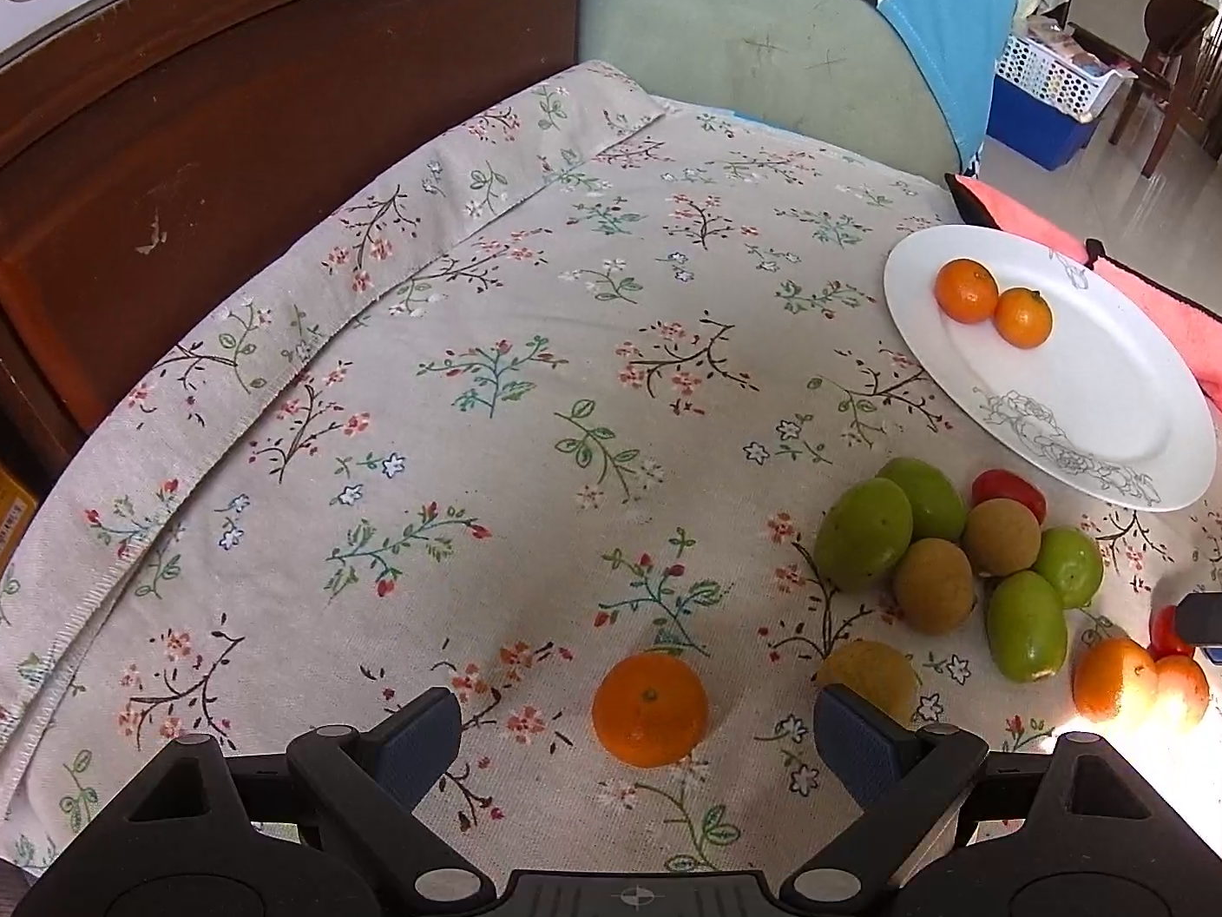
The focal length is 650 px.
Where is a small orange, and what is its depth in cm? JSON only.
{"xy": [650, 702], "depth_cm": 15.4}
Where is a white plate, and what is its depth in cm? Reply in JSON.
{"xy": [1104, 408], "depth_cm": 25.8}
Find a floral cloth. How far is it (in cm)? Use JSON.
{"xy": [544, 412], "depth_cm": 23.0}
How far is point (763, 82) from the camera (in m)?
0.390
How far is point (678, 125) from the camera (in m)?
0.392
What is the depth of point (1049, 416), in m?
0.251
